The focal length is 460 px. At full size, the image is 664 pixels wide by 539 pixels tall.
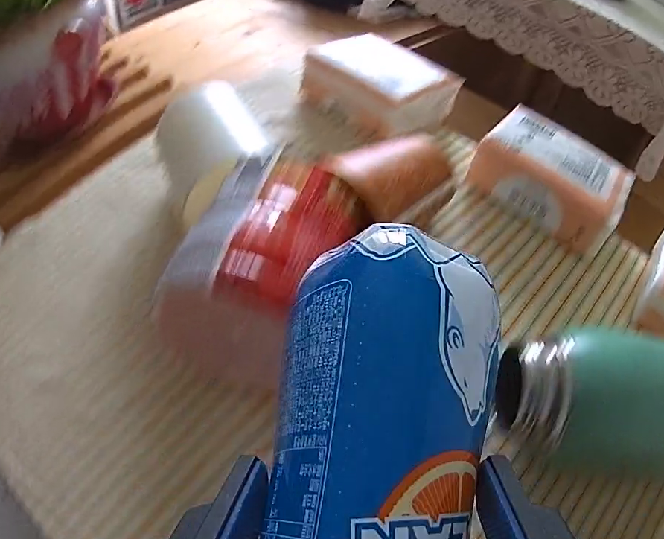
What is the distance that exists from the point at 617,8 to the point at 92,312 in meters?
1.09

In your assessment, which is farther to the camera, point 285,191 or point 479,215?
point 479,215

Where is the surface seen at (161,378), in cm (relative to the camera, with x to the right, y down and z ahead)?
(-9.4, 5.7, 23.5)

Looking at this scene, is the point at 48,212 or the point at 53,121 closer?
the point at 48,212

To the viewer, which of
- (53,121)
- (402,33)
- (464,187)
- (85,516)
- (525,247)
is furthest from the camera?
(402,33)

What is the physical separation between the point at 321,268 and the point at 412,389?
43 mm

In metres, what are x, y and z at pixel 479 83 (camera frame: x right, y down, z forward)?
(0.425, -0.579, 1.265)

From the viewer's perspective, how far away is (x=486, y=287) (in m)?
0.12

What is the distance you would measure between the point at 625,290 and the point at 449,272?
254 mm

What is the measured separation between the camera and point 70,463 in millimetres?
203

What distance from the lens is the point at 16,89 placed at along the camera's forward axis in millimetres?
307

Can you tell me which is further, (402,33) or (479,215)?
(402,33)

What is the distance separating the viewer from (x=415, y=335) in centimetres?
10.3

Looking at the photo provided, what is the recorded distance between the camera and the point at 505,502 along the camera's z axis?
8.4cm

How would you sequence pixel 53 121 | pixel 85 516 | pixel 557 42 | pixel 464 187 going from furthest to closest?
1. pixel 557 42
2. pixel 53 121
3. pixel 464 187
4. pixel 85 516

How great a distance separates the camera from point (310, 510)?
0.09 m

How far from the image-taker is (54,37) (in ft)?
0.99

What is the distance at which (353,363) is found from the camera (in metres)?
0.10

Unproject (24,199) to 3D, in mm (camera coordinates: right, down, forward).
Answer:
(-284, -77, 354)

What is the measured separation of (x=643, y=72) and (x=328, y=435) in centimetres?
92.8

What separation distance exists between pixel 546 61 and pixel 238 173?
0.86 m

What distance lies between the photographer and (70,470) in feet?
0.66

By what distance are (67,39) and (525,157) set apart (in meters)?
0.38
